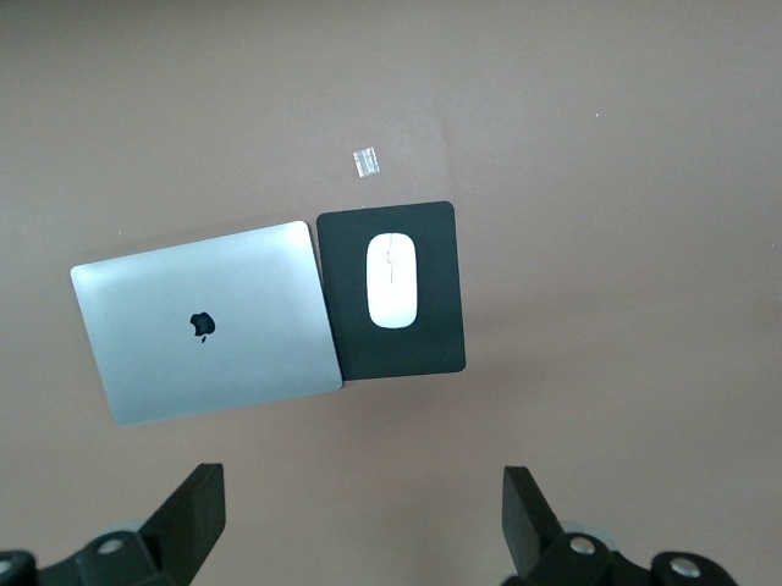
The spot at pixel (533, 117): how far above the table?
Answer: 0.0 cm
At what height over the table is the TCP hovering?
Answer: 41.2 cm
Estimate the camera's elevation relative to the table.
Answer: 56.4 cm
